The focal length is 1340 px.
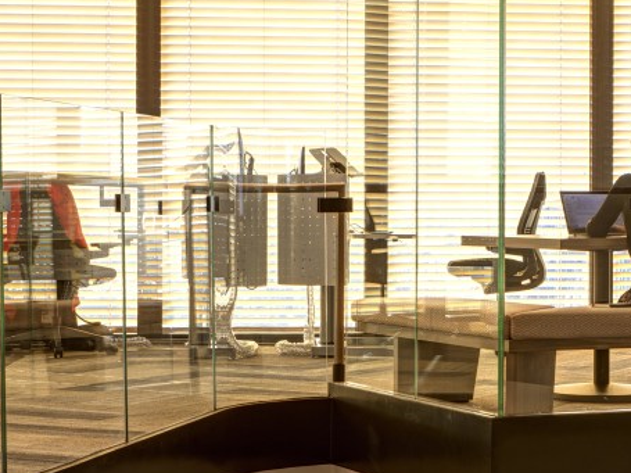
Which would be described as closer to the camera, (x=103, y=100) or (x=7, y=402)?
(x=7, y=402)

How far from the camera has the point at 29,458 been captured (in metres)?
4.38

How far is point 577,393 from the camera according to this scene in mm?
4949

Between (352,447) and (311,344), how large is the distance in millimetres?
787

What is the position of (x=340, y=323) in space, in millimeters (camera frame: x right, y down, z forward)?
(113, 385, 5944)

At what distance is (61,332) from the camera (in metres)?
4.82

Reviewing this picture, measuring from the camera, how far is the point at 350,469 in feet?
18.8

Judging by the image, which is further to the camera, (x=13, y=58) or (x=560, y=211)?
(x=13, y=58)

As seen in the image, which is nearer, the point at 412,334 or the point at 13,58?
the point at 412,334

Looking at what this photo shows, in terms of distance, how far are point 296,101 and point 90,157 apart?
423 centimetres

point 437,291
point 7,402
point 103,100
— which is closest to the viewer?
point 7,402

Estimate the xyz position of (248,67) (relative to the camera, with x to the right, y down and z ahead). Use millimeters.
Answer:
(-444, -1150, 9224)

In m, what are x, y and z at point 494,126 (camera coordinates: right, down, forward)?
(0.66, -0.40, 4.91)

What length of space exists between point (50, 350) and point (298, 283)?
5.99ft

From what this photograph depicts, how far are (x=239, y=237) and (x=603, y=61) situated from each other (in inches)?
89.5

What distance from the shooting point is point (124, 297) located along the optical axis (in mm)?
5262

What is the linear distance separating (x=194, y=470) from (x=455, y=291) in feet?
4.24

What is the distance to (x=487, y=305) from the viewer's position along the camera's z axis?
4.96 meters

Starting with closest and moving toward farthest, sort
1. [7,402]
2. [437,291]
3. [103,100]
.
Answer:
[7,402]
[437,291]
[103,100]

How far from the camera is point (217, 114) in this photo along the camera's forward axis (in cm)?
924

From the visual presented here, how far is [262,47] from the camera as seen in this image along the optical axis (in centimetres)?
922

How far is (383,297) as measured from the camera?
18.2 feet

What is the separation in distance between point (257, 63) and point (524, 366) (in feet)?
15.6
